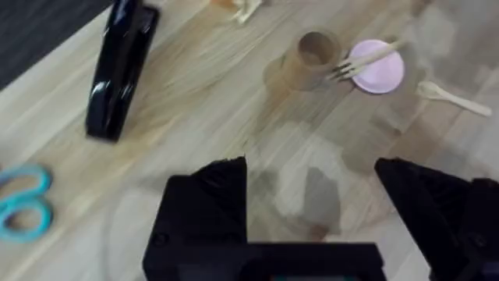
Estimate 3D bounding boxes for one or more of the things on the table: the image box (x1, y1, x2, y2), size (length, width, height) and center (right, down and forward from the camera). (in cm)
- brown paper cup: [281, 27, 342, 91], [6.3, 5.6, 5.9], [7.5, -9.8, 36.2] cm

